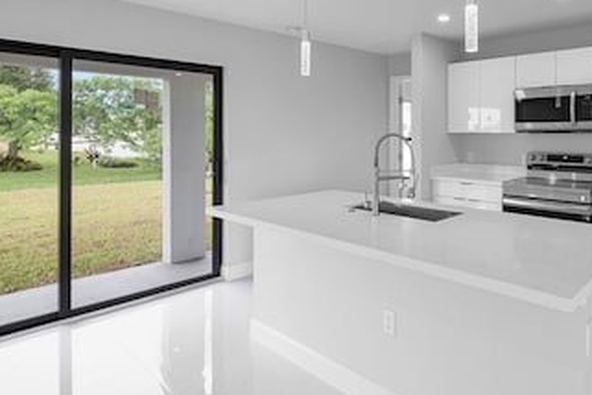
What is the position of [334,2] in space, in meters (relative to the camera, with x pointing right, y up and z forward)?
(0.32, 1.56, 3.41)

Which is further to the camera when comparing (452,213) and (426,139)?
(426,139)

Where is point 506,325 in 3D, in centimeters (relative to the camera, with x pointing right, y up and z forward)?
(87, -52, 182)

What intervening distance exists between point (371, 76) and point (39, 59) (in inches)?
136

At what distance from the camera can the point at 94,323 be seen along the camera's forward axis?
12.5 ft

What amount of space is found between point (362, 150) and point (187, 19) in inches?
101

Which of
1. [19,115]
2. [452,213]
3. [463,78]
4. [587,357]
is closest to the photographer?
[587,357]

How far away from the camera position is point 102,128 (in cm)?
406

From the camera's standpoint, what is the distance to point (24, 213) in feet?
12.7

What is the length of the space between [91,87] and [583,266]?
12.2ft

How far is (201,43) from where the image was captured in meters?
4.17

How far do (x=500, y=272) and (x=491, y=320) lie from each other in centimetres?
47

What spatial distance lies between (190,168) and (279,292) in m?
2.23

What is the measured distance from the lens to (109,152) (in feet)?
13.7

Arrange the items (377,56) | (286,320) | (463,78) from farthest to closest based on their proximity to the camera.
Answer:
(377,56) → (463,78) → (286,320)

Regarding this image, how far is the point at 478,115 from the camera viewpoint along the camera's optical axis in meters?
4.43

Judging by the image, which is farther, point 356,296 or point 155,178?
point 155,178

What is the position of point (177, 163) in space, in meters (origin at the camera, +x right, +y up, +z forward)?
(-1.13, 0.39, 4.87)

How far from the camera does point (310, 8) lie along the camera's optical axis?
11.8 ft

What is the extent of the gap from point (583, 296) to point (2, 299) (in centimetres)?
431

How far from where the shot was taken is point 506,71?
4.11 meters

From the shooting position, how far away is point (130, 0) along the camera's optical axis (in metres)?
3.71
